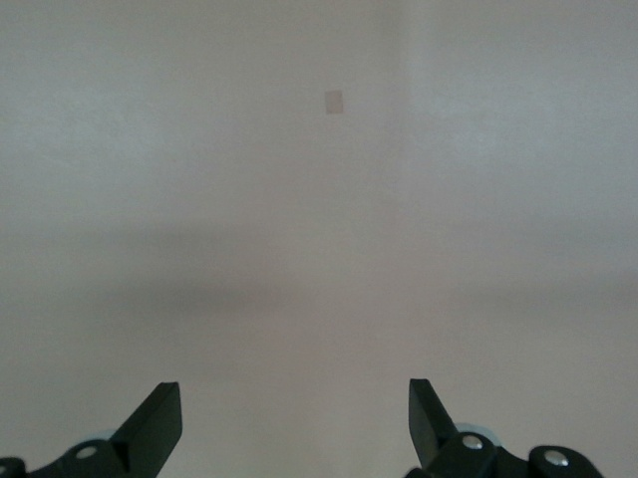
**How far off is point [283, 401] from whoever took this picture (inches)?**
The camera is 24.0in from point [283, 401].

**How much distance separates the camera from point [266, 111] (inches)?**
Roughly 20.4in from the viewpoint.

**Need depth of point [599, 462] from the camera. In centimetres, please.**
Looks like 61.7cm.

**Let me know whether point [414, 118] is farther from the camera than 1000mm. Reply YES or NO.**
NO

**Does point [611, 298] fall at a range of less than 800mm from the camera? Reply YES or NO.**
YES

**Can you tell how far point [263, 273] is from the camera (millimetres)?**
It's roughly 566mm from the lens.

